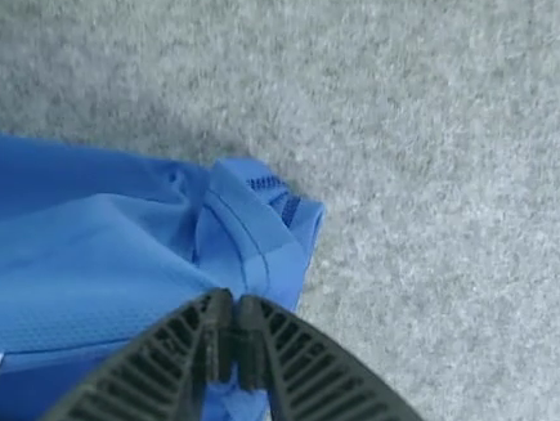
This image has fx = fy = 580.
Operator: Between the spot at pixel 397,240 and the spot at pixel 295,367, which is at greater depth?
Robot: spot at pixel 397,240
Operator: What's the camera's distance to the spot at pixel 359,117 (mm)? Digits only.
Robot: 267
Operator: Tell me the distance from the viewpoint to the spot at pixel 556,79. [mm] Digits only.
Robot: 261
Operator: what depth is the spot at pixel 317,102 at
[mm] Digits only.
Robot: 269
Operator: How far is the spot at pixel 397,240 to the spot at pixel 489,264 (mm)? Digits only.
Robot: 43
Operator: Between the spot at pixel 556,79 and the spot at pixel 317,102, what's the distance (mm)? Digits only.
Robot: 108
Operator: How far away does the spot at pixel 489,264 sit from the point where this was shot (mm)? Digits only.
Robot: 265
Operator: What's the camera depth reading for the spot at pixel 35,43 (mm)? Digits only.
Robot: 277
